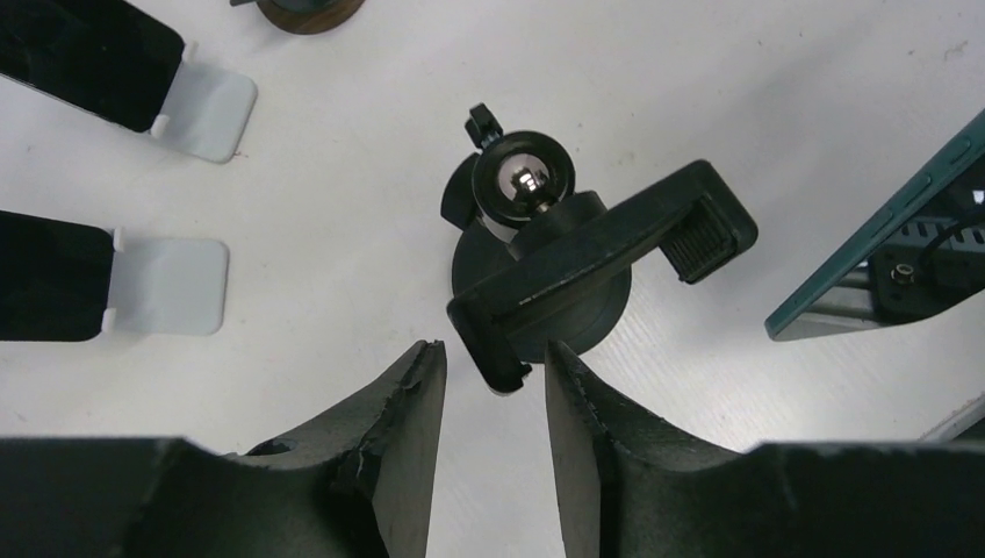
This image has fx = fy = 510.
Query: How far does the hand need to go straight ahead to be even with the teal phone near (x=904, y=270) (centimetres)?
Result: The teal phone near (x=904, y=270) is 1.9 centimetres ahead.
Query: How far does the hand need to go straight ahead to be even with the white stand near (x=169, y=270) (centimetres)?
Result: The white stand near (x=169, y=270) is 15.3 centimetres ahead.
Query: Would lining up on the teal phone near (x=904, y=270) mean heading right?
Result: Yes
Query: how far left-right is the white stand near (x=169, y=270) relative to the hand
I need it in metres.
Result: My estimate is 0.235 metres to the left.
